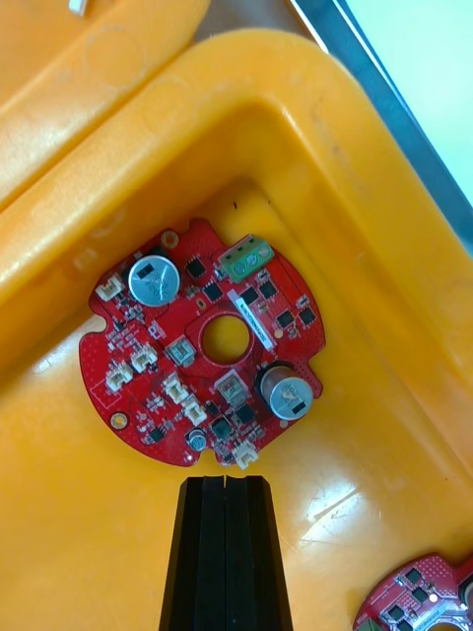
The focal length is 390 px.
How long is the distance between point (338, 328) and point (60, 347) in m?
0.113

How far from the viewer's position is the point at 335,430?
0.165m

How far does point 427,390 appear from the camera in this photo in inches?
5.29

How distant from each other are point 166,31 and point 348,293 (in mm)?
101

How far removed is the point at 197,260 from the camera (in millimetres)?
143

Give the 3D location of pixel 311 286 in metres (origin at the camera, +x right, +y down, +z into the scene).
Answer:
(0.034, -0.008, 0.154)

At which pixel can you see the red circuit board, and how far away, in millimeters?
(207, 340), 152 millimeters

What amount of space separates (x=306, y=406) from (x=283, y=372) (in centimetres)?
1.5

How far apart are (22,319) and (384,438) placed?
5.83 inches

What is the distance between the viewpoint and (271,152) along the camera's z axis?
105 mm

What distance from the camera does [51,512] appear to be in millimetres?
170

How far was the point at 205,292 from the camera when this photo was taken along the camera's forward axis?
0.145 metres

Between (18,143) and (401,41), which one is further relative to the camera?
(401,41)

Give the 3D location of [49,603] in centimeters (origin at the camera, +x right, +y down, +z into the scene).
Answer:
(-8.3, 14.0, 17.9)

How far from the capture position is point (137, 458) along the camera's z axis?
166mm

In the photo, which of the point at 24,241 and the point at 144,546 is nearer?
the point at 24,241

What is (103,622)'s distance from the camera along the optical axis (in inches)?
7.16

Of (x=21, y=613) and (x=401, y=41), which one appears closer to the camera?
(x=401, y=41)
